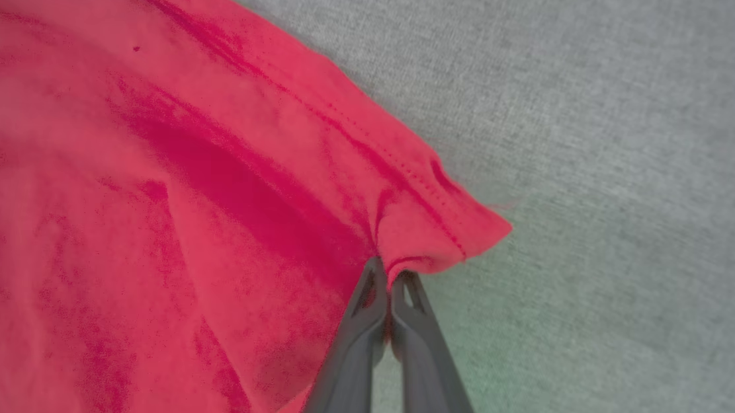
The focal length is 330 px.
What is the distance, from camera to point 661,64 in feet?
0.41

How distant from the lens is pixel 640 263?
0.403 ft

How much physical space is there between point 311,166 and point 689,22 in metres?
0.17

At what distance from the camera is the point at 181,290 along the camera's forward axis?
13.5 cm

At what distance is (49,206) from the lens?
13.9 centimetres

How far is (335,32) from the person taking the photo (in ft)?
0.45

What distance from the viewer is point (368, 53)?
0.446 ft

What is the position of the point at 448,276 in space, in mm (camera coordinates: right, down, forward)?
(33, 28, 131)

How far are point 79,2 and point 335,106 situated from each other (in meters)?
0.12

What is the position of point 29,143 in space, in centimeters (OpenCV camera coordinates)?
(-14.4, -2.7, 13.8)

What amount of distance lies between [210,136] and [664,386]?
0.21 m

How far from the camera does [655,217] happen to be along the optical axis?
0.12 m

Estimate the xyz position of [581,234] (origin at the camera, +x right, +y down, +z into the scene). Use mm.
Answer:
(84, 11, 125)

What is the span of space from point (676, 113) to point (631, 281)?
70 mm

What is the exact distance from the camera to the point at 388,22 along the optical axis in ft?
0.45

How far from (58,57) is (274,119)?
0.10 metres

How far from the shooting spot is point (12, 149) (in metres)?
0.14

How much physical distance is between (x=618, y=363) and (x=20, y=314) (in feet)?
0.81
